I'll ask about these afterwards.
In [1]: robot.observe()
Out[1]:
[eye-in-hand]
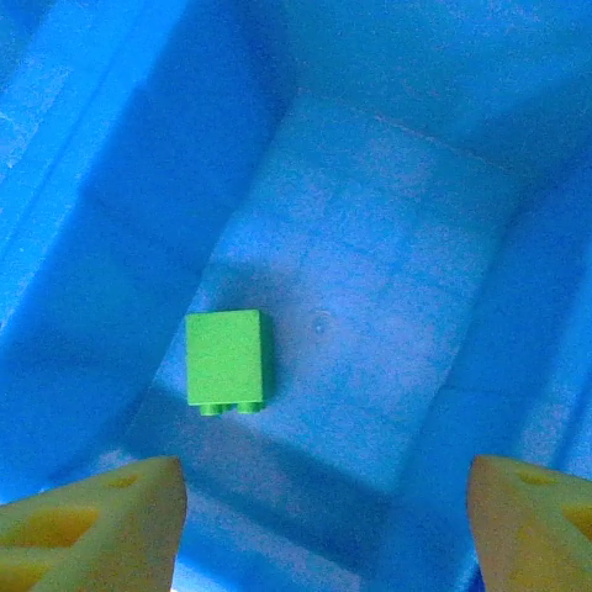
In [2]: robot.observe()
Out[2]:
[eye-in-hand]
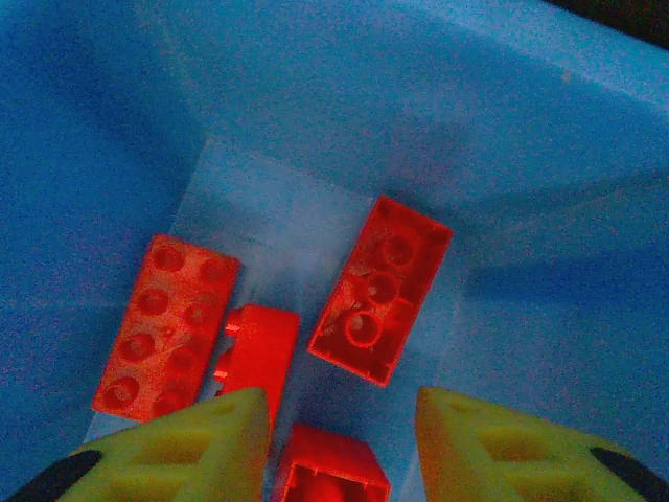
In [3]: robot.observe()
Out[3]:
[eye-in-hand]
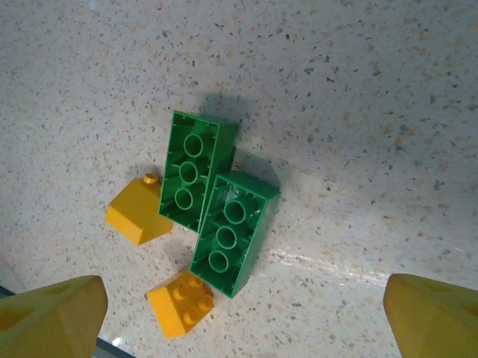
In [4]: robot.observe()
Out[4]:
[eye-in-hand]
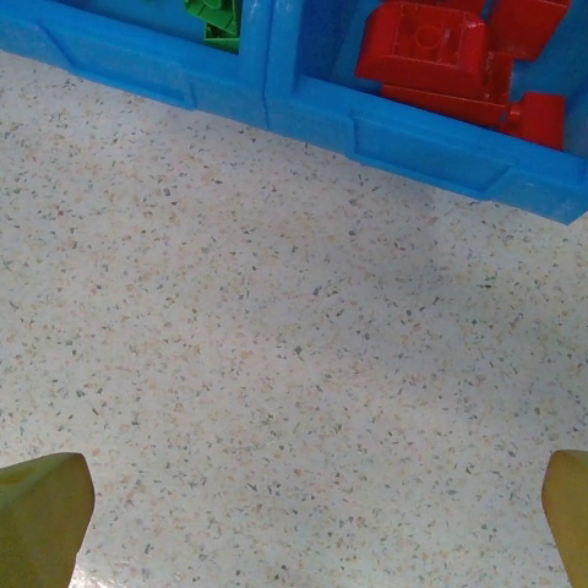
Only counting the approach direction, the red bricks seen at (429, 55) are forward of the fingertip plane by 7.2 inches.
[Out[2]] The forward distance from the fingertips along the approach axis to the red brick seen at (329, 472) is 0.5 inches.
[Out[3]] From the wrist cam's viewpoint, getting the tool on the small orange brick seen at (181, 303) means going down.
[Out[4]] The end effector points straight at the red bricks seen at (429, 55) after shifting 2.1 inches right and 3.0 inches up.
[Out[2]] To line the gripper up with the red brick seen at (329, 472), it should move 0.1 inches left and 1.6 inches down.
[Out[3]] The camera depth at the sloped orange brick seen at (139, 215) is 7.1 inches.
